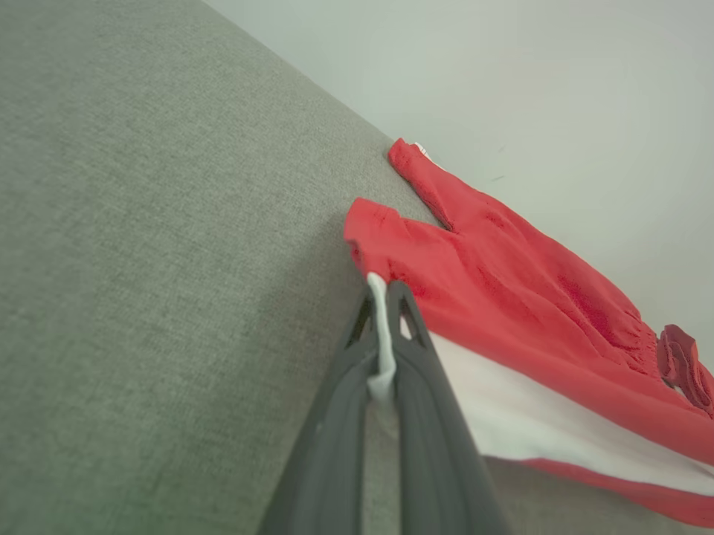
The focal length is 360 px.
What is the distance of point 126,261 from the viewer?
13.3 cm

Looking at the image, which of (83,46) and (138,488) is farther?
(83,46)

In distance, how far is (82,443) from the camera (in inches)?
3.94

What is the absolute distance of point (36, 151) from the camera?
13.8 cm

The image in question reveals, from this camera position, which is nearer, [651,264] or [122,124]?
[122,124]

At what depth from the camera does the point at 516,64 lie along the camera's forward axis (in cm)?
46.8

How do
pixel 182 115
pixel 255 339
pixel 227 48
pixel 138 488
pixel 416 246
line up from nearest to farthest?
pixel 138 488 < pixel 255 339 < pixel 182 115 < pixel 416 246 < pixel 227 48

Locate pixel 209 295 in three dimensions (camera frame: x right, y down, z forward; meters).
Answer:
(-0.057, 0.011, 0.143)

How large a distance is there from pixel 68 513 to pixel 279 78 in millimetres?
299

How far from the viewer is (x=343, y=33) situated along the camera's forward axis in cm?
46.3

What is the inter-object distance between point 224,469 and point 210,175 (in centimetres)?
13.0

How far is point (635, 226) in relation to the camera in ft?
1.988

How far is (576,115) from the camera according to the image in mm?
501

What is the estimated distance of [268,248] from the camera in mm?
172

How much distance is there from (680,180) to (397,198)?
566mm

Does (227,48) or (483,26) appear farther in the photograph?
(483,26)

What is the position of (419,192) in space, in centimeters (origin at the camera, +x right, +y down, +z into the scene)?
(5.3, -6.4, 30.8)

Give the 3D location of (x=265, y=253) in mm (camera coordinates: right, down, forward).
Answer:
(-42, -6, 170)

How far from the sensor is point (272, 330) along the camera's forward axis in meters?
0.150

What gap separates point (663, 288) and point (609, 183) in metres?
0.312

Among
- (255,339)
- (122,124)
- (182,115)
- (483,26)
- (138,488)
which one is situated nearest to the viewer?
(138,488)

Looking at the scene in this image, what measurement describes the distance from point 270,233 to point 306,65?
0.401 metres
